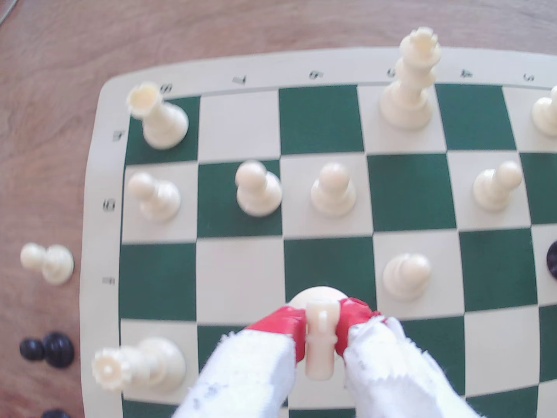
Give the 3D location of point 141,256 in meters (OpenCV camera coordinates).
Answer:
(-0.061, 0.021, 0.204)

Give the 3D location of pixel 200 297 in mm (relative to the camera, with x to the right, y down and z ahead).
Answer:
(-33, 37, 196)

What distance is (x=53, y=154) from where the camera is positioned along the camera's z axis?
22.6cm

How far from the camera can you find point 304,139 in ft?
0.693

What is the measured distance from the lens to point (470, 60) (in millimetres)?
215

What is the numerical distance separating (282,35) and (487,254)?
0.479ft

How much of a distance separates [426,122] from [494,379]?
0.120 meters

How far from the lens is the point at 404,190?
0.655 feet

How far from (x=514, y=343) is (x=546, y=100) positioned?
11.8 centimetres

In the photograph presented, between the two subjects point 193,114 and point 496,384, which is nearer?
point 496,384

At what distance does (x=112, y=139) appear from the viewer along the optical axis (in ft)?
0.733

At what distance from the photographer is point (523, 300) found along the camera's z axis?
180 millimetres

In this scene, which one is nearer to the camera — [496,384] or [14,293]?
[496,384]

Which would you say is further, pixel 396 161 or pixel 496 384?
pixel 396 161

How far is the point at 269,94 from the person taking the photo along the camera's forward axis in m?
0.220

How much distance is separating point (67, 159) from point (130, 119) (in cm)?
4.0

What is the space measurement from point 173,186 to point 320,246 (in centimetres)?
7.1

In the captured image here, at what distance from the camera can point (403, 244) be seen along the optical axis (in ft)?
0.633

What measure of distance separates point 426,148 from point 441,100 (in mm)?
27

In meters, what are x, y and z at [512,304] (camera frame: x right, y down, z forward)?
(0.100, 0.041, 0.180)

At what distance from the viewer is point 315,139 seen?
211 mm
